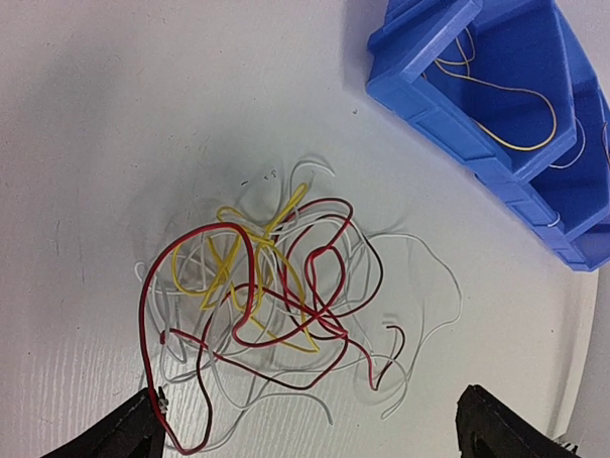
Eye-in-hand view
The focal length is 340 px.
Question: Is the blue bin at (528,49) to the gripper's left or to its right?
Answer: Right

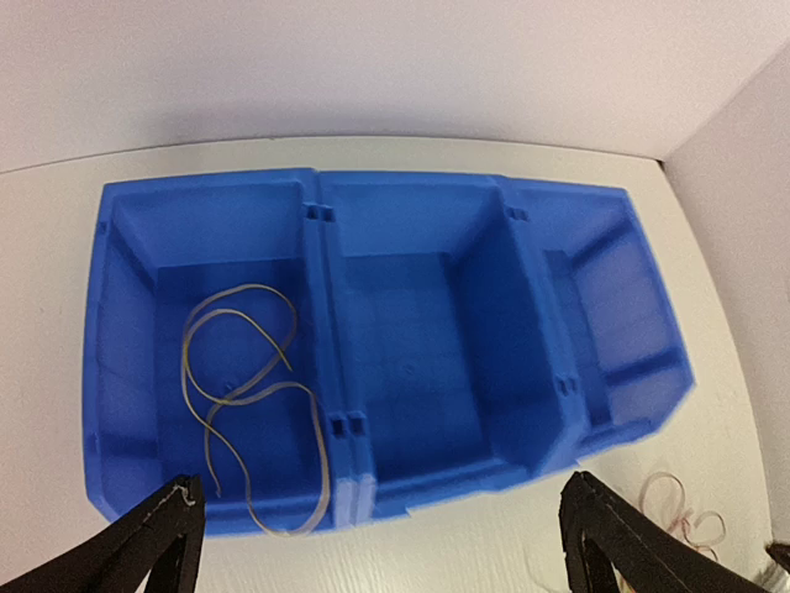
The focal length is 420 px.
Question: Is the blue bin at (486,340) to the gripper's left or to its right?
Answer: Right

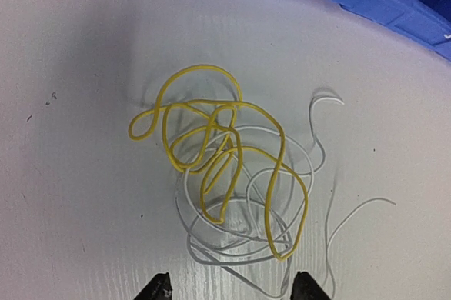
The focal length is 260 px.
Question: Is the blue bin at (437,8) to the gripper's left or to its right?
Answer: Right

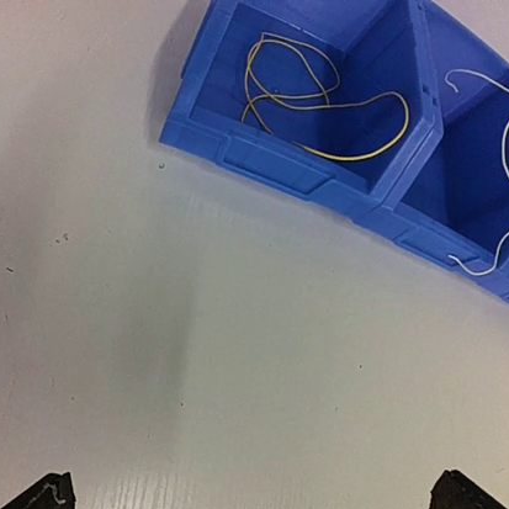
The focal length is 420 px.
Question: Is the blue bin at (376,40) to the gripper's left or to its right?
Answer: Right

